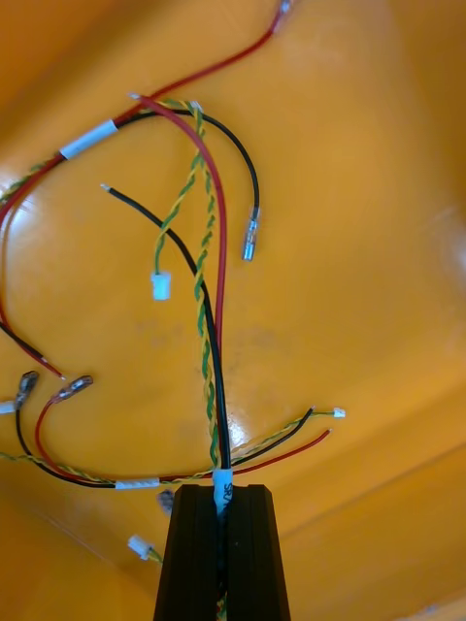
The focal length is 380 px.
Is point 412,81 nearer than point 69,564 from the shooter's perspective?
Yes

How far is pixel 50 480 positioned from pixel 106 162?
17.2 cm

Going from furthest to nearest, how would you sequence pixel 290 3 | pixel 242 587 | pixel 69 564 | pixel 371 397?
pixel 69 564 > pixel 371 397 > pixel 290 3 > pixel 242 587

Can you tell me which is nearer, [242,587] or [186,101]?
[242,587]

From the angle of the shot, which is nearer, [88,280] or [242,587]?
[242,587]

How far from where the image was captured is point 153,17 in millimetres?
130

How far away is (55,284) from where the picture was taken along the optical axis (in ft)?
0.55

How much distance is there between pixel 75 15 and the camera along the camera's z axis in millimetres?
119

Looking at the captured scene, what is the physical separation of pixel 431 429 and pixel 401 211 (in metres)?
0.13

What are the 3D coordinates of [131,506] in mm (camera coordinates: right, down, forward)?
(-54, 115, 222)

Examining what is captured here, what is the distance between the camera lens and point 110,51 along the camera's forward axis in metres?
0.13

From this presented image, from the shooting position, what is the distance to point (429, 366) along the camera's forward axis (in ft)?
0.64

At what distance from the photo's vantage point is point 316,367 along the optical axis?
19.1cm

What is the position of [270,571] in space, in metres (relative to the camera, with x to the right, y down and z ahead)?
(0.009, 0.053, 0.077)

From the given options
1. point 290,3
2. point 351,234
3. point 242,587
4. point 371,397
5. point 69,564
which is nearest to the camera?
point 242,587

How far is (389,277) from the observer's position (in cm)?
17.4

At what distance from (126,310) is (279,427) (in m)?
0.10

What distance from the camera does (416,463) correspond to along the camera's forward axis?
221 mm

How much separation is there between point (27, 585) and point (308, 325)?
0.20 m

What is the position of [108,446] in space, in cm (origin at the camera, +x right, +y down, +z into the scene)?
(-6.2, 7.3, 20.3)

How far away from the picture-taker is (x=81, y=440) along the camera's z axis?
0.20 m

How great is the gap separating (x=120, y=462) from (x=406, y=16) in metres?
0.23

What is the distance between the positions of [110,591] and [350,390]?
0.19 m
